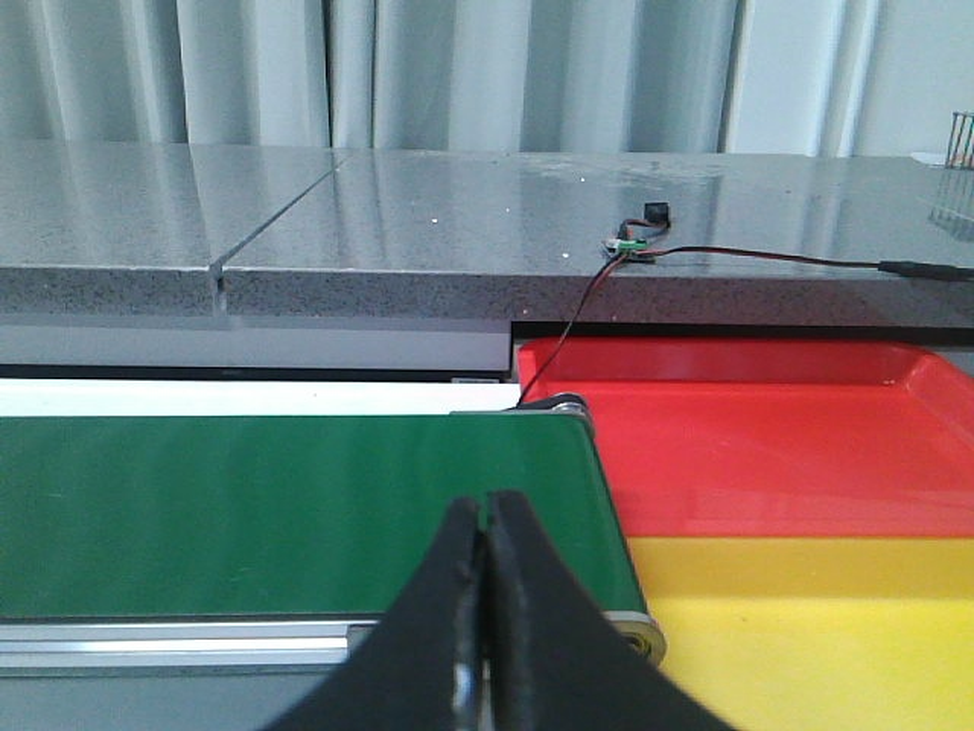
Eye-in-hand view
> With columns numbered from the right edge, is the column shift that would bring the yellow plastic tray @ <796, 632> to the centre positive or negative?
positive
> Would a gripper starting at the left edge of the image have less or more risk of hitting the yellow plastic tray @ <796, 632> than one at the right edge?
less
